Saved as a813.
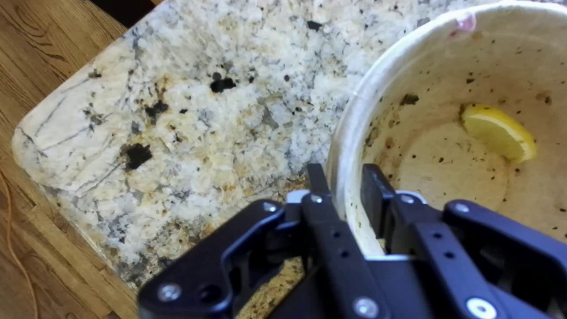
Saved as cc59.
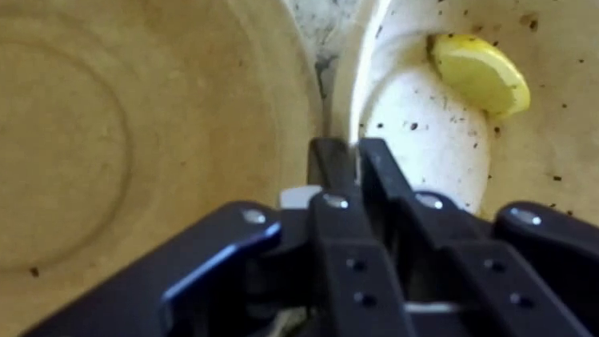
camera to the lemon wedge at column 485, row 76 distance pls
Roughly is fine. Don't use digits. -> twenty-six centimetres
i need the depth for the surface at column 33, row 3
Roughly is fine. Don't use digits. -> twenty-one centimetres
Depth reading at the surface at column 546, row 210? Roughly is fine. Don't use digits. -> thirteen centimetres
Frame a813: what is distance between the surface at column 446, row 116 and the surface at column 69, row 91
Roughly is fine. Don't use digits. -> twenty-six centimetres
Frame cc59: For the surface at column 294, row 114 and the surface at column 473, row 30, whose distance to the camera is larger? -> the surface at column 473, row 30
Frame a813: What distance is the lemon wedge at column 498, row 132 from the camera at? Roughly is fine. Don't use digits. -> twenty-one centimetres
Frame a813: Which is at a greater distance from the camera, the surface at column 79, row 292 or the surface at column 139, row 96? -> the surface at column 79, row 292
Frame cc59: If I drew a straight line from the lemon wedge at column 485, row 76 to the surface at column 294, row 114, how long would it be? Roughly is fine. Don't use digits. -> ten centimetres
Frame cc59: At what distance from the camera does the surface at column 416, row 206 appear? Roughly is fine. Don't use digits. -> thirteen centimetres
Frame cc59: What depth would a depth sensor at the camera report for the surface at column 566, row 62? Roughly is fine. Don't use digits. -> twenty-six centimetres
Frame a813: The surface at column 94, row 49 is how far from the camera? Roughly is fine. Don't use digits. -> one hundred ten centimetres
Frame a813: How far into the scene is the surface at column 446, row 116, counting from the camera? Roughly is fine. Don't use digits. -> twenty-two centimetres
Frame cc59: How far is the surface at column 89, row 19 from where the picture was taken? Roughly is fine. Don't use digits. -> twenty-two centimetres
